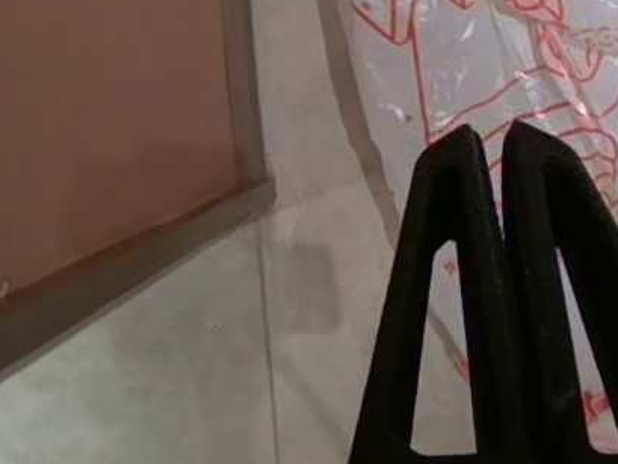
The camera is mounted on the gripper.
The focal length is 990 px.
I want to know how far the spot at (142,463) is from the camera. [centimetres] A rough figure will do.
72 cm
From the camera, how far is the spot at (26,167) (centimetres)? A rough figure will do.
32 cm
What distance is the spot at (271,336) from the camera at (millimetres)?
689 mm
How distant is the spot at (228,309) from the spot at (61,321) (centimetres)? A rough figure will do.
36 cm
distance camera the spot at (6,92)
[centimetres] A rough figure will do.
30 cm
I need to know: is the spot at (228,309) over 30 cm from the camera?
yes
